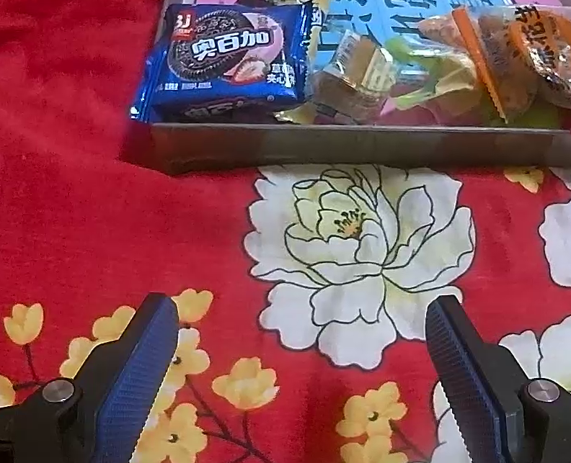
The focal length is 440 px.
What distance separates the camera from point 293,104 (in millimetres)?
179

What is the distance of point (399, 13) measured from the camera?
0.252 metres

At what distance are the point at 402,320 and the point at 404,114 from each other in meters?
0.100

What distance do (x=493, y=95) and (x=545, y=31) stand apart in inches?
1.81

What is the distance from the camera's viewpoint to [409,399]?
16.3 centimetres

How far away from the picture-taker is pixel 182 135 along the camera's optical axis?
180mm

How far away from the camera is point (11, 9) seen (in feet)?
0.749

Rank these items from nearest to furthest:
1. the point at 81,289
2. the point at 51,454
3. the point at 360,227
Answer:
the point at 51,454 → the point at 81,289 → the point at 360,227

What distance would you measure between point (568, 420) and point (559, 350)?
0.133 metres

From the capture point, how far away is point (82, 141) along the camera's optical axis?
202 mm

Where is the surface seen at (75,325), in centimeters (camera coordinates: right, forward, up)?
(-8.4, 16.2, -3.9)

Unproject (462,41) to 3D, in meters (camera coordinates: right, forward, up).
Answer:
(0.093, 0.205, 0.098)

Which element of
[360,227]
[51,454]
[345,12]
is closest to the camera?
[51,454]

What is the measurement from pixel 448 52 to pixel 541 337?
5.79 inches

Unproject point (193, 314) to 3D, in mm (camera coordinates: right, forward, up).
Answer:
(-36, 172, -33)

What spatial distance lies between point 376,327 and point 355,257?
0.032 metres

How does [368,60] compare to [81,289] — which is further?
[368,60]

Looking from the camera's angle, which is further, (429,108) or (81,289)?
(429,108)

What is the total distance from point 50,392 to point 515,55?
0.222 metres

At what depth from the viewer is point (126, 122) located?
210 mm

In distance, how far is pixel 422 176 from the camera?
0.204m

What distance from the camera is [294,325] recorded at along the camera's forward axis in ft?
0.578

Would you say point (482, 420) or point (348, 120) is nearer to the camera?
point (482, 420)
